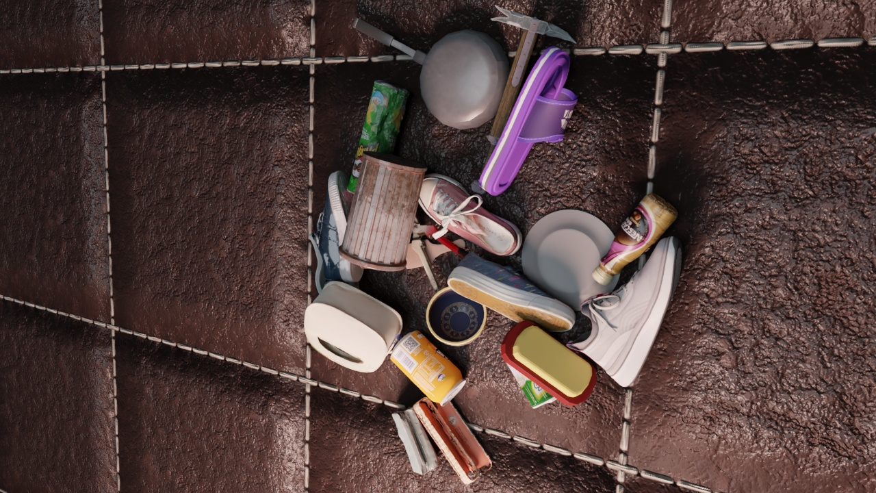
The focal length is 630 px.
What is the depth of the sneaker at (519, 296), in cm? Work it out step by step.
Edges: (454, 268), (573, 325)
True size across the line of sight ≈ 23.6 cm
Size in pixels = √((573 - 454)² + (325 - 268)²) = 132 px
Depth = focal length · true size / size in pixels = 630 · 23.6 / 132 = 112.6 cm
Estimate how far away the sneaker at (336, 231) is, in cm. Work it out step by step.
Edges: (335, 171), (342, 281)
True size across the line of sight ≈ 22.6 cm
Size in pixels = √((342 - 335)² + (281 - 171)²) = 110 px
Depth = focal length · true size / size in pixels = 630 · 22.6 / 110 = 129.4 cm
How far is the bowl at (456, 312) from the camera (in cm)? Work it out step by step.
Edges: (427, 304), (481, 334)
True size across the line of sight ≈ 11.4 cm
Size in pixels = √((481 - 427)² + (334 - 304)²) = 62 px
Depth = focal length · true size / size in pixels = 630 · 11.4 / 62 = 115.8 cm
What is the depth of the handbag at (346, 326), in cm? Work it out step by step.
Edges: (308, 306), (389, 352)
True size across the line of sight ≈ 19.1 cm
Size in pixels = √((389 - 308)² + (352 - 306)²) = 93 px
Depth = focal length · true size / size in pixels = 630 · 19.1 / 93 = 129.4 cm
